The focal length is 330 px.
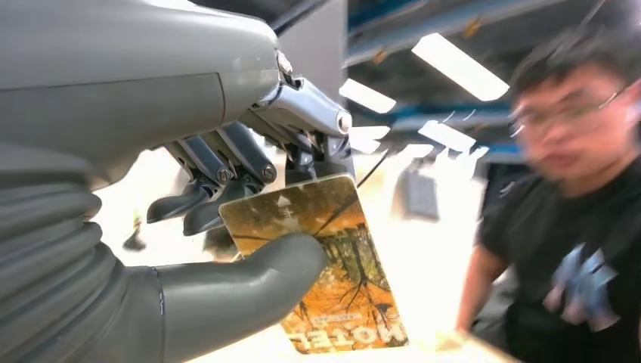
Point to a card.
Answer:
(325, 265)

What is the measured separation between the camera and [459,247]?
0.509 m

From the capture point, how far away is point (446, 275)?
498 mm

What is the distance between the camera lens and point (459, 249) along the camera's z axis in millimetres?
510
